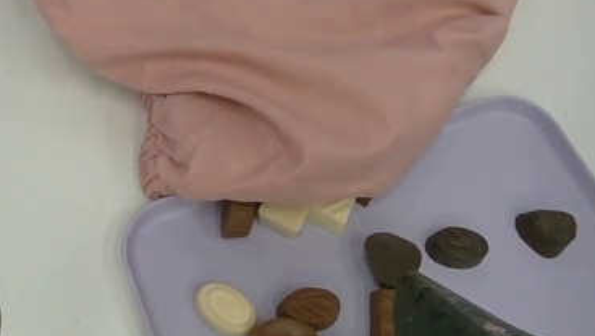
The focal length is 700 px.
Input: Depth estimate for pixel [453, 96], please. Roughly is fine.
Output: 46 cm
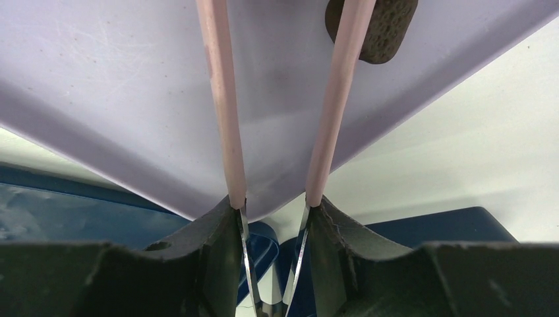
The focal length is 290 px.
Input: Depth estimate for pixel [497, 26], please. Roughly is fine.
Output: 12 cm
